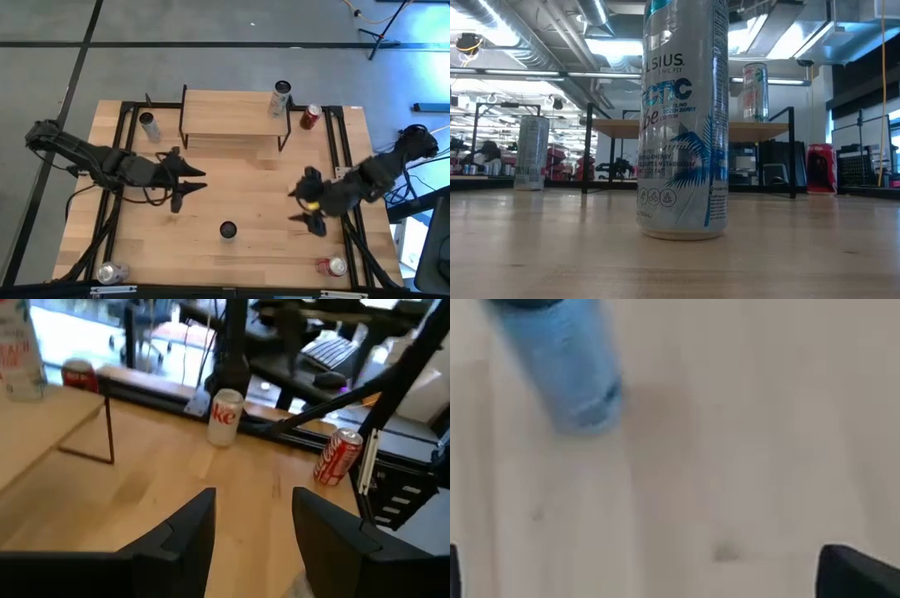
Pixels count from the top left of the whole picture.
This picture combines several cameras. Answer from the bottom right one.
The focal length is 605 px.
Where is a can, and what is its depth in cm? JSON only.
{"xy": [552, 323], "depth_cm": 28.4}
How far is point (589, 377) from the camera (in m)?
0.34
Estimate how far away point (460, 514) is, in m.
0.42
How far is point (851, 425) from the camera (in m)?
0.39
